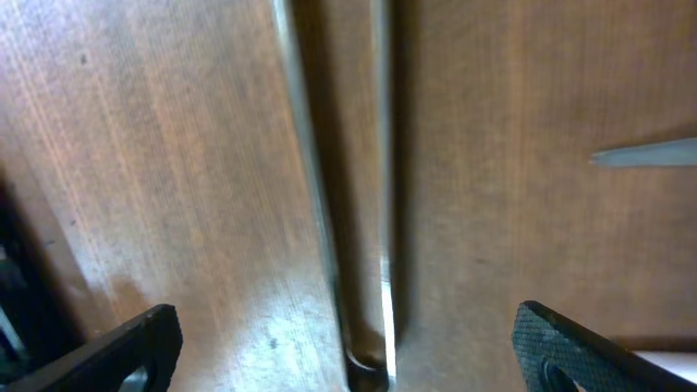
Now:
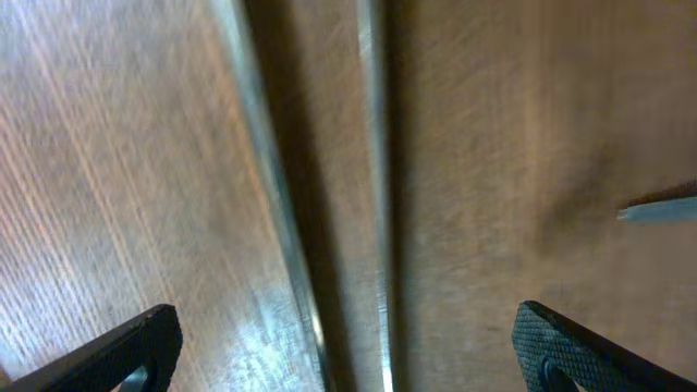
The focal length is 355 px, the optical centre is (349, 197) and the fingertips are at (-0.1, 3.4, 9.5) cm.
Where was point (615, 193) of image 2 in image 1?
[589, 138]
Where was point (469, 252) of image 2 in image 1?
[462, 189]
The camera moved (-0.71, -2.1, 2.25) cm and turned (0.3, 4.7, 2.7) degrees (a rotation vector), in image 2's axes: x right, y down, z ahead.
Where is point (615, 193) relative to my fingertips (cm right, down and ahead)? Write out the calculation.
Match in image 1: (589, 138)
Lens distortion: small
Corrected for the turn = (589, 138) rotated by (-0.3, -4.7, -2.7) degrees = (546, 133)
Shift in x = 546 - 615 = -69 px
Pixels from centre = 546 - 349 = 197 px
Depth = (focal length × move right - pixels from centre × move ahead) / shift = (355 × (-0.71) - 197 × 2.25) / (-69) = (-252.05 - 443.25) / (-69) = -695.3 / (-69) = 10.1 cm
Right of the camera = (x - centre x) × depth / focal length = (615 - 349) × 10.1 / 355 = 7.6 cm
Down from the camera = (y - centre y) × depth / focal length = (193 - 197) × 10.1 / 355 = -0.1 cm
Offset = (right, down, depth) - fingertips = (7.6, -0.1, 10.1) - (-0.1, 3.4, 9.5) = (7.7, -3.5, 0.6) cm
Would closing now pinch that exact spot? no
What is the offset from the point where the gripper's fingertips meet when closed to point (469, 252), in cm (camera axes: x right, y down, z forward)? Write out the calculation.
Match in image 1: (462, 189)
Lens distortion: small
Corrected for the turn = (462, 189) rotated by (-0.3, -4.7, -2.7) degrees = (430, 186)
Shift in y = 186 - 252 = -66 px
Pixels from centre = 186 - 197 = -11 px
Depth = (focal length × move down - pixels from centre × move ahead) / shift = (355 × (-2.1) - (-11) × 2.25) / (-66) = (-745.5 - (-24.75)) / (-66) = -720.75 / (-66) = 10.9 cm
Right of the camera = (x - centre x) × depth / focal length = (469 - 349) × 10.9 / 355 = 3.7 cm
Down from the camera = (y - centre y) × depth / focal length = (252 - 197) × 10.9 / 355 = 1.7 cm
Offset = (right, down, depth) - fingertips = (3.7, 1.7, 10.9) - (-0.1, 3.4, 9.5) = (3.8, -1.7, 1.4) cm
Would closing now pinch that exact spot? no
